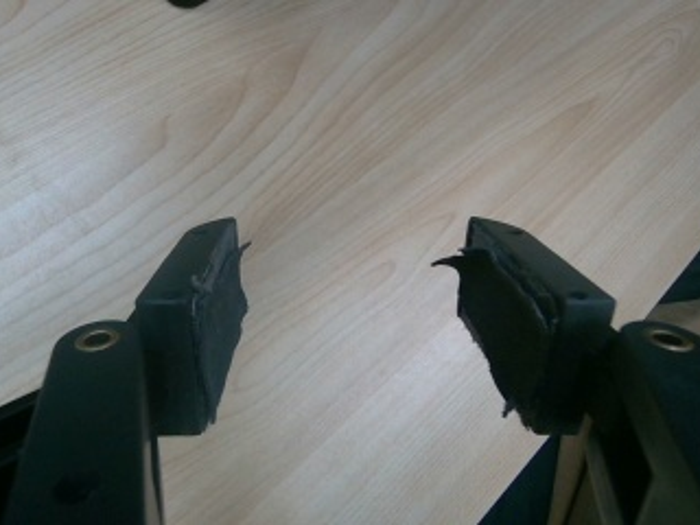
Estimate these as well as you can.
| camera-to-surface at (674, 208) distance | 332 mm. |
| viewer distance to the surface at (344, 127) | 269 mm. |
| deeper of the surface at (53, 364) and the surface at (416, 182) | The surface at (416, 182). |
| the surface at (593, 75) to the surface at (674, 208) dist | 106 mm. |
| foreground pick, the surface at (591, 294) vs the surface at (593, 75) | The surface at (591, 294). |
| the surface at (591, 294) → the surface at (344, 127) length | 211 mm. |
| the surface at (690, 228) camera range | 332 mm. |
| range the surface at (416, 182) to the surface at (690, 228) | 199 mm. |
